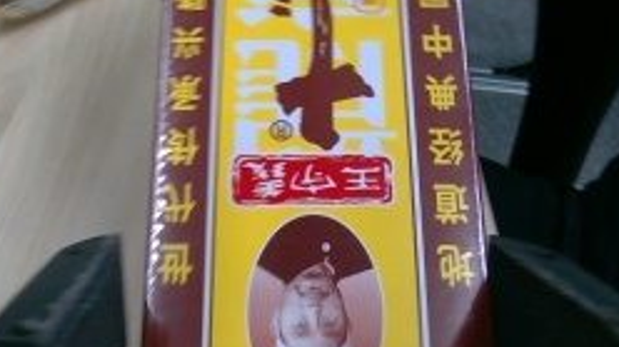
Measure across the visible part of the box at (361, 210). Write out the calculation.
Real span: about 5.3 cm
Endpoints: (153, 210), (480, 210)
Apparent span = 480 - 153 = 327 px
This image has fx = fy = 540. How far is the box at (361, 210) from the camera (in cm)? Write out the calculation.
Depth = focal length * real span / apparent span = 540 * 5.3 / 327 = 8.8 cm
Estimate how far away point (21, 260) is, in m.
0.214
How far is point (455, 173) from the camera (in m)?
0.089
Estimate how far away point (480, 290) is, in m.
0.084
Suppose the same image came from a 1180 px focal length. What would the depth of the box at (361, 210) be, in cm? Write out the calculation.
Depth = focal length * real span / apparent span = 1180 * 5.3 / 327 = 19.1 cm
